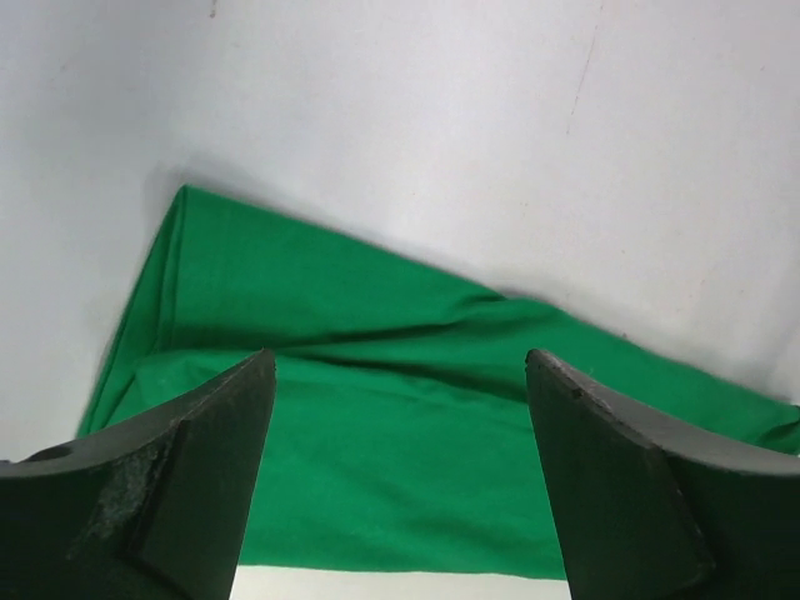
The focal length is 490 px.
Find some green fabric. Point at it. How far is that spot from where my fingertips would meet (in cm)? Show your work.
Where the fingertips would meet: at (398, 362), depth ≈ 14.9 cm
Green fabric: at (401, 465), depth ≈ 31.3 cm
Ahead = object depth - fingertip depth = 31.3 - 14.9 = 16.4 cm
Right of the fingertips ≈ 0.0 cm
Down from the fingertips ≈ 8.6 cm
Distance = √(ahead² + right² + down²) = √(16.4² + 0.0² + 8.6²) = 18.5 cm
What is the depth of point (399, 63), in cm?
24.8
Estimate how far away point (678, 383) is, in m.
0.40
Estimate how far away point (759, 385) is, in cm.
46.1
